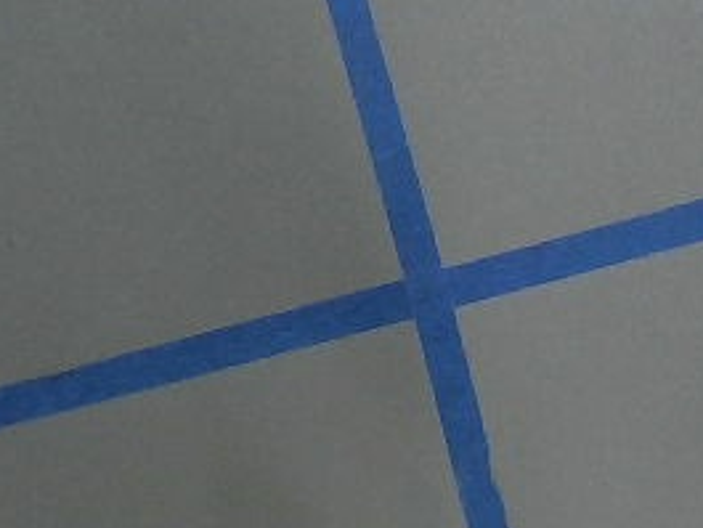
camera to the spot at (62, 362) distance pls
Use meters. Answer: 0.317
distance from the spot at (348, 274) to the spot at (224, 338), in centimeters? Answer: 3.5
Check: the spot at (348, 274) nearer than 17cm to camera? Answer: No
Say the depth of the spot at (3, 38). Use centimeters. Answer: 32.4
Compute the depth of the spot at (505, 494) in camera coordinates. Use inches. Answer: 11.7
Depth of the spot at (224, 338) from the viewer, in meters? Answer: 0.311
